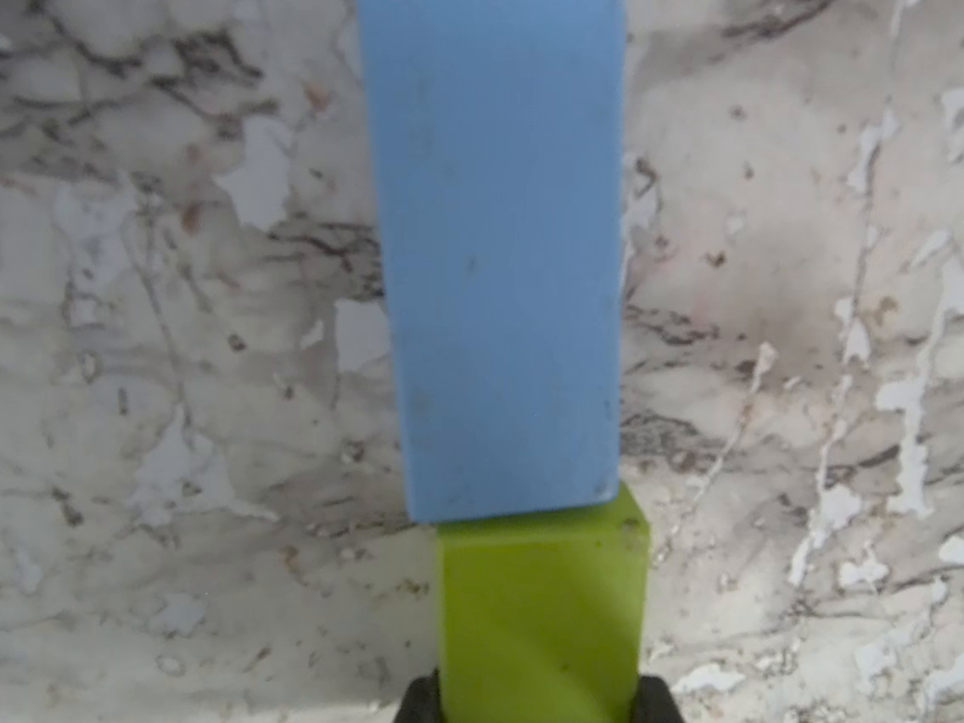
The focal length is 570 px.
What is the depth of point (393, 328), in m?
0.07
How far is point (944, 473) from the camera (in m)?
0.10
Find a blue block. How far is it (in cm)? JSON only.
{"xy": [485, 384], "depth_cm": 7.1}
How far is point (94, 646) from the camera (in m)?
0.09
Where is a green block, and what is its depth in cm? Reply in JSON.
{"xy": [542, 579], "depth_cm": 7.5}
